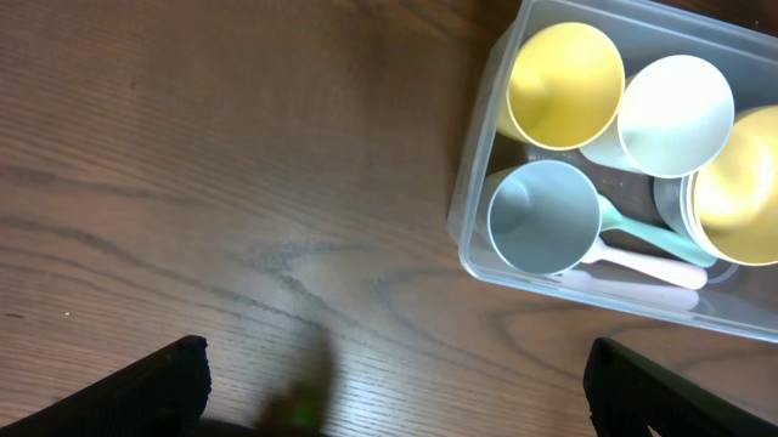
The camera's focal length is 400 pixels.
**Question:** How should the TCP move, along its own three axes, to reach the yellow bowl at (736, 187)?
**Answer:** Shift 28.9 cm to the right, 4.9 cm down and 23.7 cm forward.

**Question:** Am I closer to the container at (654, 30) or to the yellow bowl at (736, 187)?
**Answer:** The container is the nearer one.

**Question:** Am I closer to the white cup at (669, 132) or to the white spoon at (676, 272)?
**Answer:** The white cup is the nearer one.

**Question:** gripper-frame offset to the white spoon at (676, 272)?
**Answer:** Using the gripper's own axes, the move from the fingertips to the white spoon at (676, 272) is 25.7 cm to the right, 12.7 cm down and 22.6 cm forward.

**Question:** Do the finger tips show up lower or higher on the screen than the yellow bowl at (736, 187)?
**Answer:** In the frame, the finger tips appear lower than the yellow bowl at (736, 187).

